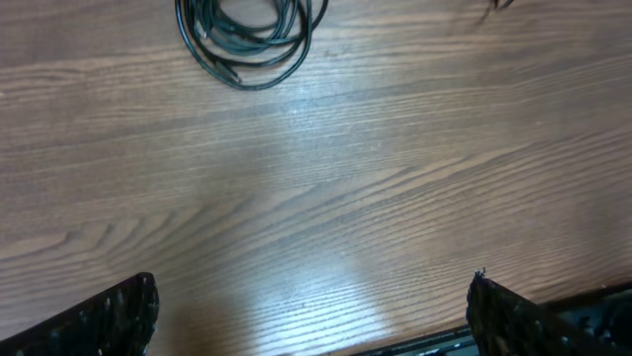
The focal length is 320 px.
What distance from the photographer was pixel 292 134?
1.107 ft

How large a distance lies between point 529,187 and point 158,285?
437 mm

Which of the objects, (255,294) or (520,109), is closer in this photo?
(255,294)

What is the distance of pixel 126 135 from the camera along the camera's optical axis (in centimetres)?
31.5

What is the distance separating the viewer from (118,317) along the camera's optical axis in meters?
0.077

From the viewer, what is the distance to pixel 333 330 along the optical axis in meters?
0.366

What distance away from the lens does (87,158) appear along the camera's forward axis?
31.2 cm

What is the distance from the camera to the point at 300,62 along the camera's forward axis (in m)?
0.323

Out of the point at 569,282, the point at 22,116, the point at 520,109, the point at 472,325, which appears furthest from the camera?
the point at 569,282

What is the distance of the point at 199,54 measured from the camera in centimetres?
31.6

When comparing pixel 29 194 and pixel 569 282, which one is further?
pixel 569 282

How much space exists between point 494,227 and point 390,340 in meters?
0.182

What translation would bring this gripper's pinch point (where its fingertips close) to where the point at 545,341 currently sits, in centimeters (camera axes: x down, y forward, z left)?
(0.0, -3.0, -4.8)

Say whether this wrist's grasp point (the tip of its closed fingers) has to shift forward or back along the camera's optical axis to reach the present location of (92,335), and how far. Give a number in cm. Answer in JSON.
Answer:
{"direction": "back", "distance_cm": 2.7}

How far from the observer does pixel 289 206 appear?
345 millimetres

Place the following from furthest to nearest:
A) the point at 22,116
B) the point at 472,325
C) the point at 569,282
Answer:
the point at 569,282
the point at 22,116
the point at 472,325

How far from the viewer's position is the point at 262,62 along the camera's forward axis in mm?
319

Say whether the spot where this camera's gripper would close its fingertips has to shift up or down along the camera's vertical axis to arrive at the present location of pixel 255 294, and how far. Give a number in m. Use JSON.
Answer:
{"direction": "down", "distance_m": 0.092}

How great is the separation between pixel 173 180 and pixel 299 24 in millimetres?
205

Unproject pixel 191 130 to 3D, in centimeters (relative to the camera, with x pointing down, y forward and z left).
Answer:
(-4.9, 32.3, 12.7)

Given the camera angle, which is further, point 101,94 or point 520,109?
point 520,109

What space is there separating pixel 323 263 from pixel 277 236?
0.059 meters

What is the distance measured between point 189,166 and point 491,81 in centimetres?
34.5

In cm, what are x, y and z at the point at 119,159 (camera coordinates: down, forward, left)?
(-1.8, 31.6, 19.5)

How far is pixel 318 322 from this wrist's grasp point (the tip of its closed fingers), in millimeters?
297

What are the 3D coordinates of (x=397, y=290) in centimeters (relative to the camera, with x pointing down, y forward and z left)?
(13.0, 37.2, -9.3)

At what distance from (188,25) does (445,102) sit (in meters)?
0.280
